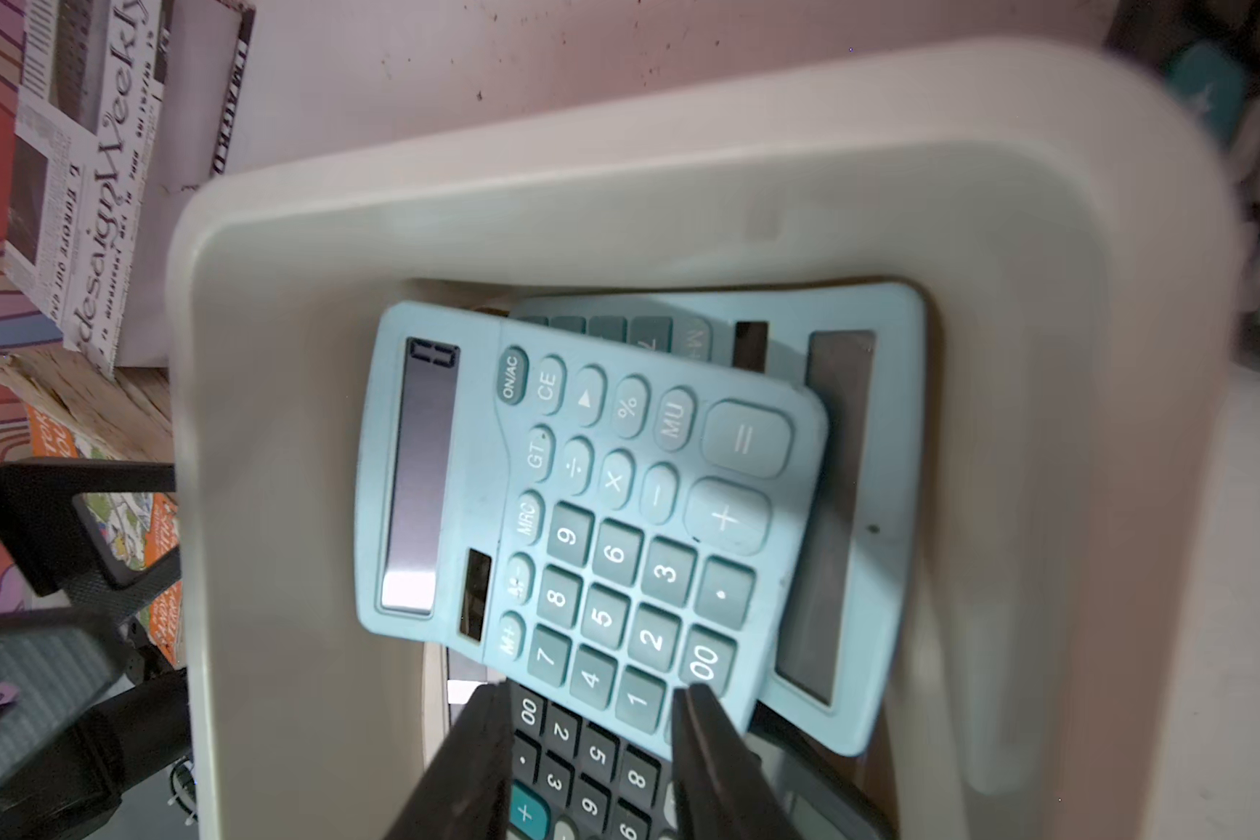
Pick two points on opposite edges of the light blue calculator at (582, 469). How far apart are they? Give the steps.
Physical span ~ 11.6 cm
Opposite edges: (534, 690), (611, 343)
Span in the image = sqrt((611 - 534)**2 + (690 - 343)**2) = 355 px
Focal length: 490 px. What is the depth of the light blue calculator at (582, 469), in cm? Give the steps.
Depth = focal length * physical span / span in the image = 490 * 11.6 / 355 = 16.0 cm
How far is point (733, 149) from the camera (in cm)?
7.7
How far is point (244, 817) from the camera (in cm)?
17.0
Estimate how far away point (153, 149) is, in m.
0.31
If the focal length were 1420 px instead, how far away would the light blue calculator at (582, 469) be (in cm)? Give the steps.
Depth = focal length * physical span / span in the image = 1420 * 11.6 / 355 = 46.4 cm
